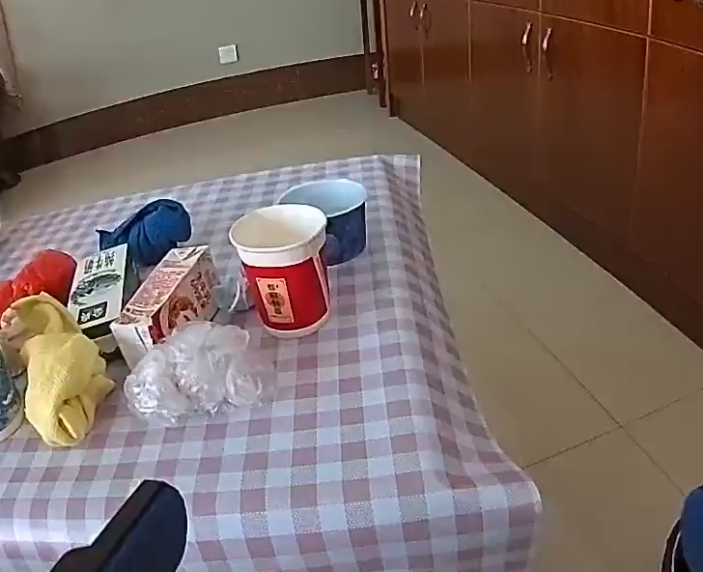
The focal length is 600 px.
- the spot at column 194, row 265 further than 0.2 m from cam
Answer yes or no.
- Yes.
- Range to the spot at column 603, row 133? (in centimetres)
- 115.1 cm.
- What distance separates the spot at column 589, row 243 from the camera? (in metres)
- 1.315 m.
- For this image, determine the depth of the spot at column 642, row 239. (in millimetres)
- 1114 mm.
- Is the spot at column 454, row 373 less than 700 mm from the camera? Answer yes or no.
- Yes.
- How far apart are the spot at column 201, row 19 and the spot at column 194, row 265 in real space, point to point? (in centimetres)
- 252.9 cm.
